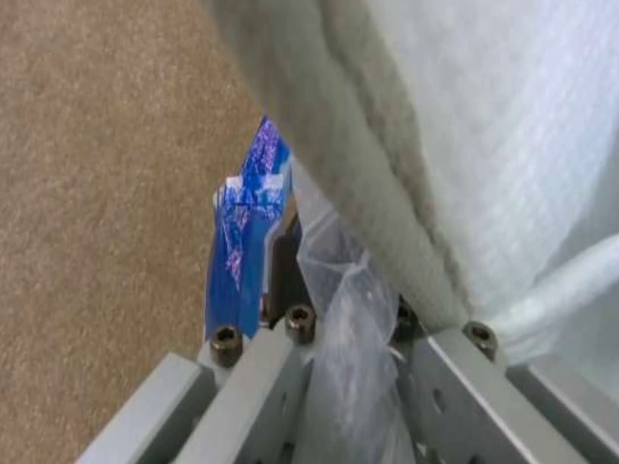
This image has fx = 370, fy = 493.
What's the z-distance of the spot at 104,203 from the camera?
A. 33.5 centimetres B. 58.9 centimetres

A

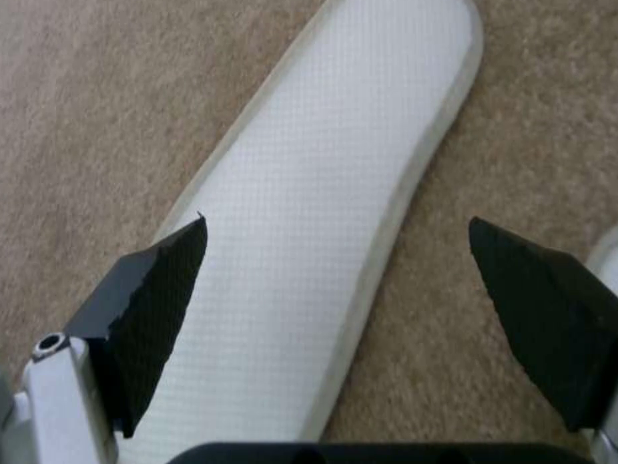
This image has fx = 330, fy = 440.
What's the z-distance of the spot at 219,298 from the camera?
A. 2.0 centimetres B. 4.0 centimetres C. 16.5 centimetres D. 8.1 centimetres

C

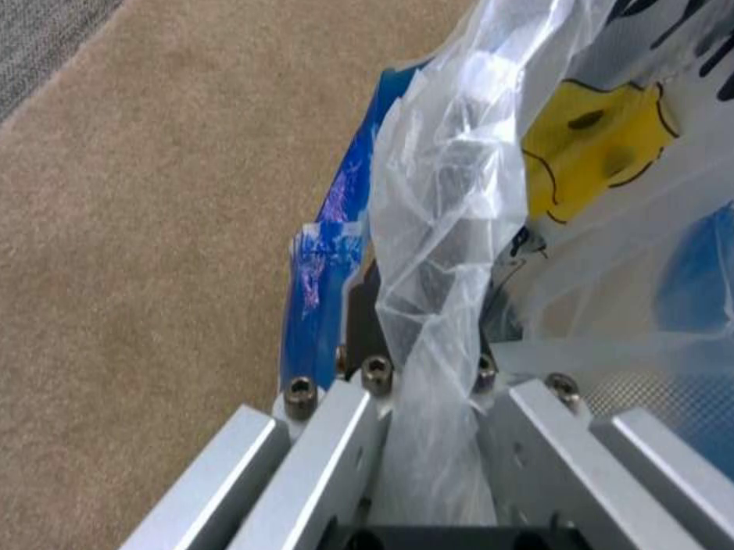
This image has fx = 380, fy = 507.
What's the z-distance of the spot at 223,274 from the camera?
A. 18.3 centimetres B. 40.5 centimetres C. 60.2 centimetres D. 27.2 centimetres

B

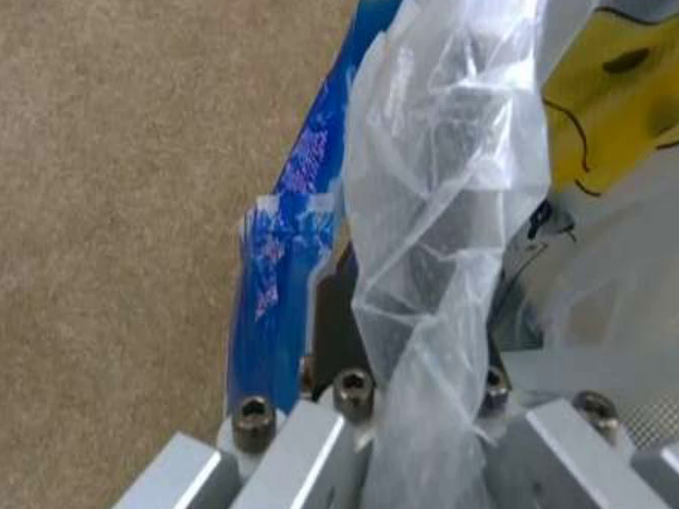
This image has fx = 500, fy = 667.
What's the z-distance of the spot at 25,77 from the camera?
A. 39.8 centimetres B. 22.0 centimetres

A

